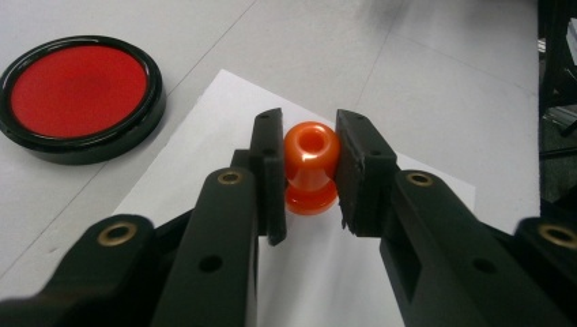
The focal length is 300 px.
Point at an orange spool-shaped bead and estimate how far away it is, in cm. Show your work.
Pixel: (310, 139)
Edges: (312, 121), (312, 214)
Span in pixels = 214 - 121 = 93 px
True span ~ 3.2 cm
Distance from the camera = focal length * true span / span in pixels = 300 * 3.2 / 93 = 10.3 cm
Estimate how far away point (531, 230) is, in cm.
6.1
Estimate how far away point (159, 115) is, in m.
0.14
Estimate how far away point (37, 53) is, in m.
0.14
